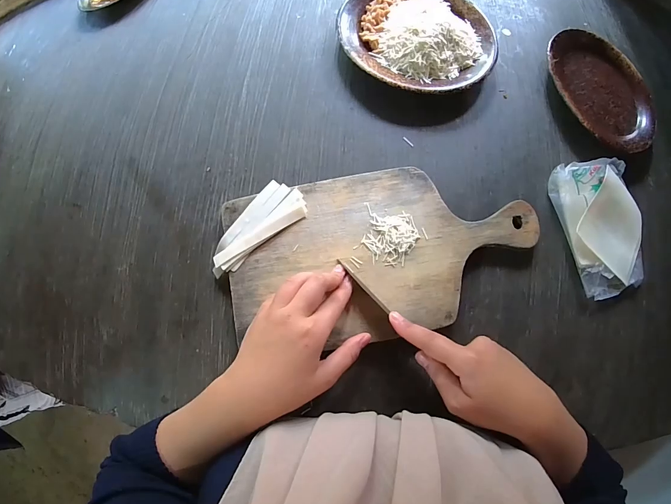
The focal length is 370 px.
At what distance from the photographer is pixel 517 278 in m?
0.350

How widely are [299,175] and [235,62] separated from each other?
7.05 inches

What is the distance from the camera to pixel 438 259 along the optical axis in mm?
343

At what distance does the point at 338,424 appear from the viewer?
10.35 inches

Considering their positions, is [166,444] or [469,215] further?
[469,215]

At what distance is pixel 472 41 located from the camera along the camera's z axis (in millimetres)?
365

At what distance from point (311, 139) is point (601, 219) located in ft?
1.119

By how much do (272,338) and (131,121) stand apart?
341 mm

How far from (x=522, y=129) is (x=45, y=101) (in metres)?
0.696

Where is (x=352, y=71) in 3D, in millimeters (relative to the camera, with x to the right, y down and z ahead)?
(24, -211, 393)

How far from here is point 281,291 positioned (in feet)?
0.992

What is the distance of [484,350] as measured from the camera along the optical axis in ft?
0.885

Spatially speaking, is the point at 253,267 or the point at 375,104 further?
the point at 375,104

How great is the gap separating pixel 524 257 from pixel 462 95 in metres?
0.193

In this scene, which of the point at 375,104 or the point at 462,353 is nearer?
the point at 462,353

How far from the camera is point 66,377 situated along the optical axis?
0.346 meters

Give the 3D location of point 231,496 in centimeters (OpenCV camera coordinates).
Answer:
(-6.6, 16.6, 20.1)

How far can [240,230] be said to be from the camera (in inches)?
13.75

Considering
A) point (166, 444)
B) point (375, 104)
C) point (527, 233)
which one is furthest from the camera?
point (375, 104)

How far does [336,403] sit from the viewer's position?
33.1 centimetres

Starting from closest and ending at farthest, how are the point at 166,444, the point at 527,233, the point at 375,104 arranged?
1. the point at 166,444
2. the point at 527,233
3. the point at 375,104

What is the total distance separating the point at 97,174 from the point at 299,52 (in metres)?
0.298

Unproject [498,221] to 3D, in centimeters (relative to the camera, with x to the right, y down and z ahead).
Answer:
(16.5, -3.1, 34.5)
